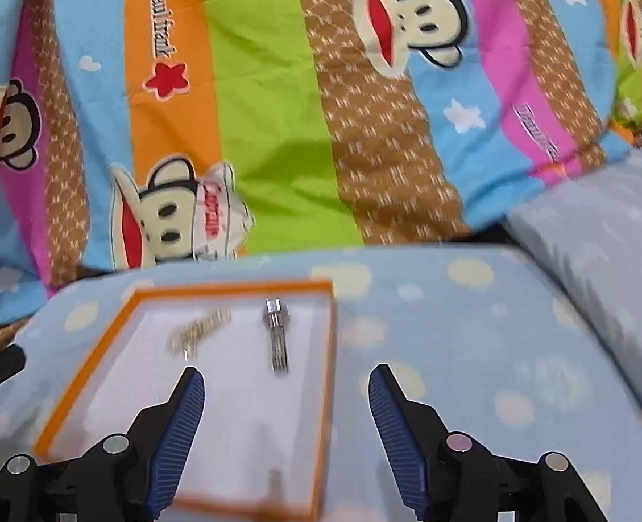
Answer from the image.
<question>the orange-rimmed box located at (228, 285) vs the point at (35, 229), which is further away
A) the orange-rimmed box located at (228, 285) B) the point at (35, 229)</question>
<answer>B) the point at (35, 229)</answer>
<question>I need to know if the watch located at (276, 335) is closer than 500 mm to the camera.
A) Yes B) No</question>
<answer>A) Yes</answer>
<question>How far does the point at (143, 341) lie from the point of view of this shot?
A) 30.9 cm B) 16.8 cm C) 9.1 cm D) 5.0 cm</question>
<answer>A) 30.9 cm</answer>
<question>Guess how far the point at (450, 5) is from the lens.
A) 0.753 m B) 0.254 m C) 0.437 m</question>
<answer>C) 0.437 m</answer>
